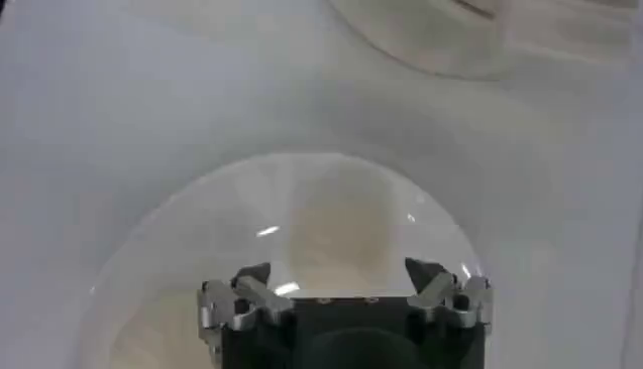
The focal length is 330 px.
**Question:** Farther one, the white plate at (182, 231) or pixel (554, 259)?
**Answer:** pixel (554, 259)

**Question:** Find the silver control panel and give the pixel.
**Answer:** not visible

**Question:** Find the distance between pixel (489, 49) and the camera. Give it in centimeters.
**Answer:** 23.4 cm

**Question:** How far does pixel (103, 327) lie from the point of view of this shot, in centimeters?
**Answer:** 21.2 cm

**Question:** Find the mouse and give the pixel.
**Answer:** mouse not found

